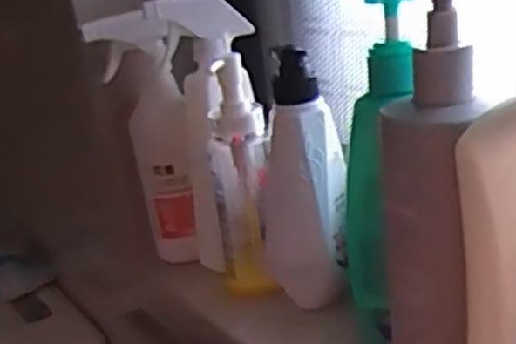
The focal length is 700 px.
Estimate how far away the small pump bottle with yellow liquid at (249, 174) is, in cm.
60.0
